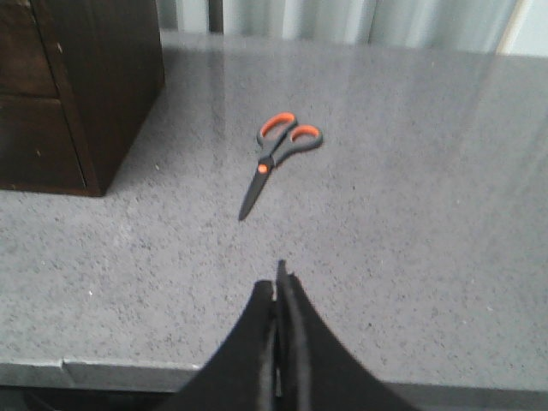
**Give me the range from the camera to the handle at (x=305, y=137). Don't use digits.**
twenty-one inches

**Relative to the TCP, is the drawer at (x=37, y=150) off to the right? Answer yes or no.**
no

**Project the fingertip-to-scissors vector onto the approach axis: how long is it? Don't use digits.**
sixteen inches

